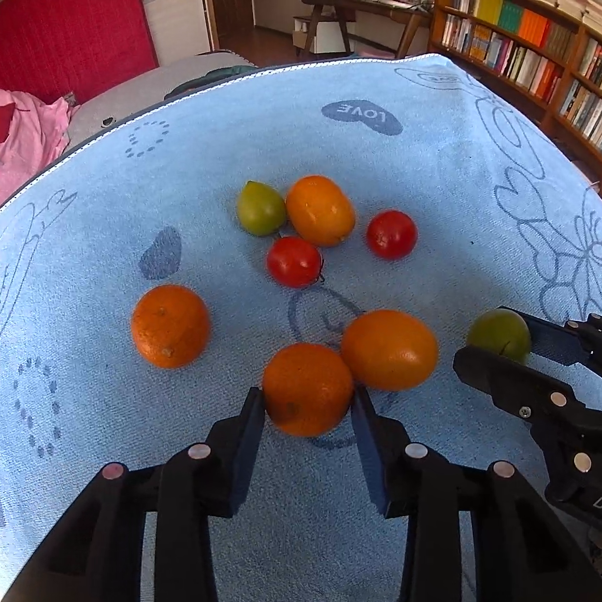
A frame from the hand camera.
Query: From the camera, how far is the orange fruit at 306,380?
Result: The depth is 11.1 centimeters.
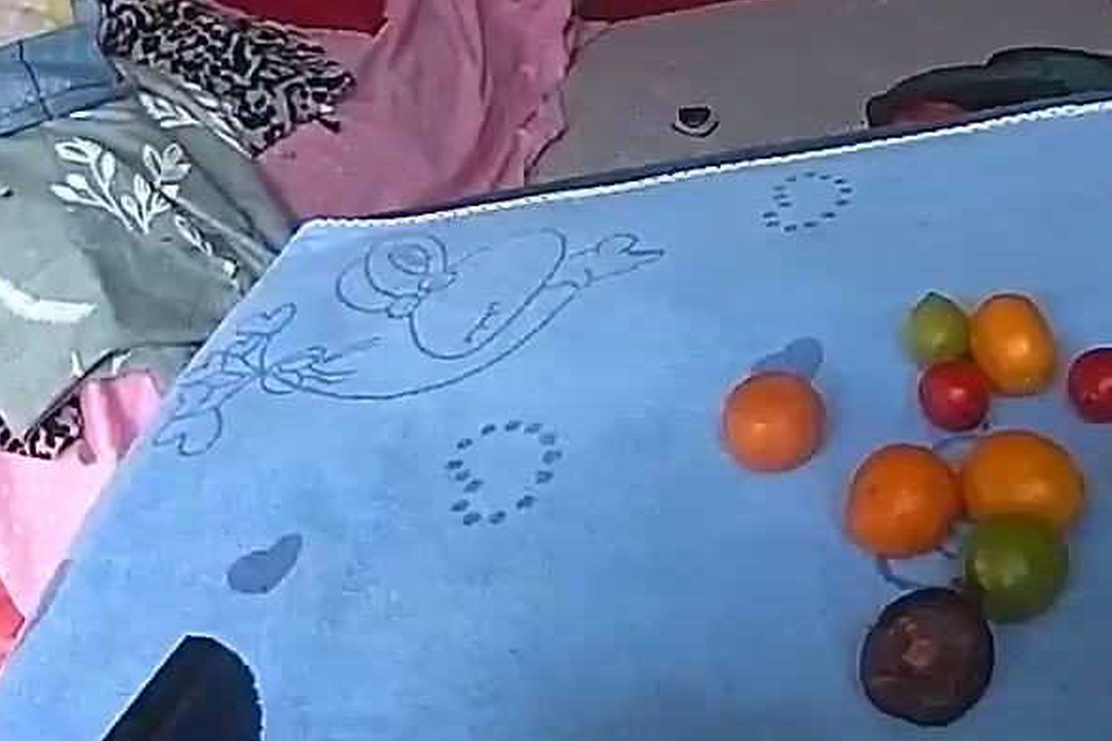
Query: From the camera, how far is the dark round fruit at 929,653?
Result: The depth is 32.7 centimeters.
